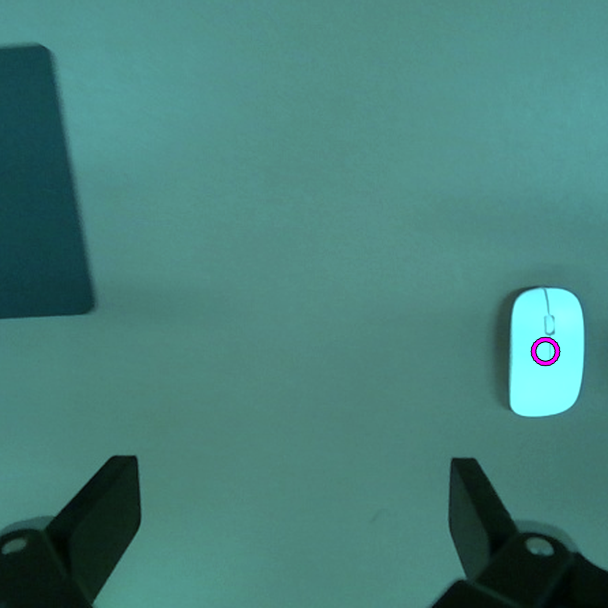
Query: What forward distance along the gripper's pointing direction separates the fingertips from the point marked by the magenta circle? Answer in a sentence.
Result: The approach-axis offset between the TCP and the point marked by the magenta circle is 0.250 meters.
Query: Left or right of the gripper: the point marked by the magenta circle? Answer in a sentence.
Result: From the hand's current position, the point marked by the magenta circle is to the right.
